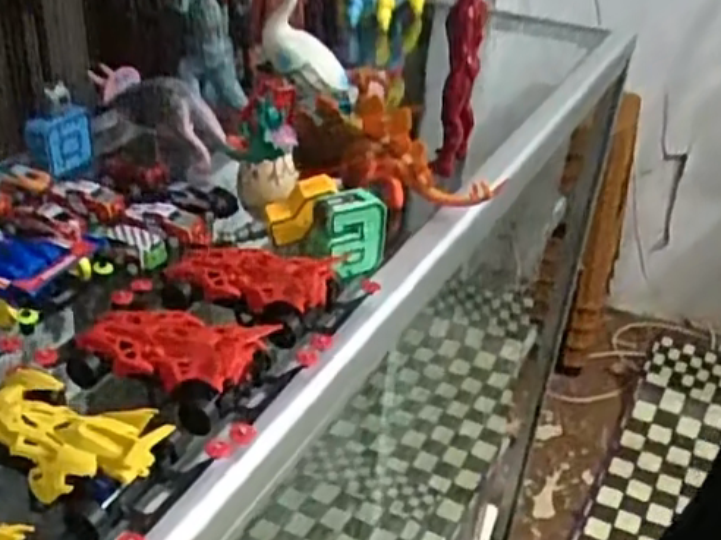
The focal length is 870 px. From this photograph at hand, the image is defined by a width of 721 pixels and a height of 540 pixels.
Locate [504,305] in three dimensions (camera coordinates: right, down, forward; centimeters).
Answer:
(40.8, 10.4, 249.9)

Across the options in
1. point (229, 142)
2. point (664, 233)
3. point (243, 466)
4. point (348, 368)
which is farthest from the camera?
point (664, 233)

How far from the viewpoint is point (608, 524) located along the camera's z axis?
1933mm

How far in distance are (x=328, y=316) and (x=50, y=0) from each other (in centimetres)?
68.6

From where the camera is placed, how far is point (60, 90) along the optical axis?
726mm

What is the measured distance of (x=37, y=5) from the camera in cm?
104.6

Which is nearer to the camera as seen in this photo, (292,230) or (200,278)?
(200,278)

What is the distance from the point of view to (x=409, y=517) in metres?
1.891

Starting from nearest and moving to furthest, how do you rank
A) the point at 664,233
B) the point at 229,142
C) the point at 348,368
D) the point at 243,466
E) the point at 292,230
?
the point at 243,466 → the point at 348,368 → the point at 292,230 → the point at 229,142 → the point at 664,233

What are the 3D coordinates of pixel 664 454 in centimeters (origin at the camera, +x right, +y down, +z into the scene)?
(74.8, 45.8, 216.3)

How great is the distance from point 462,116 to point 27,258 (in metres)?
0.407

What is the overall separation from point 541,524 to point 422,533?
26.9 centimetres

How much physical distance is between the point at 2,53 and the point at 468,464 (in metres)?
1.443

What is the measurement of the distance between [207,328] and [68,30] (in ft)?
2.374

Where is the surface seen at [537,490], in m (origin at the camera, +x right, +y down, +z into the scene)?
(0.410, 0.516, 2.014)

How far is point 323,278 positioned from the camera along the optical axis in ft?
1.857

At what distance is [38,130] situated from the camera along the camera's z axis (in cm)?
76.1

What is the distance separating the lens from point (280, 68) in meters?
0.897

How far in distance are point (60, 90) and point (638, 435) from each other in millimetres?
1868

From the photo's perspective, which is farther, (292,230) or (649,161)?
(649,161)

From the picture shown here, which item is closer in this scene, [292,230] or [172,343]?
[172,343]

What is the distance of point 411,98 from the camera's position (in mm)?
1392

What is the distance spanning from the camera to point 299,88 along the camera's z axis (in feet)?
2.806
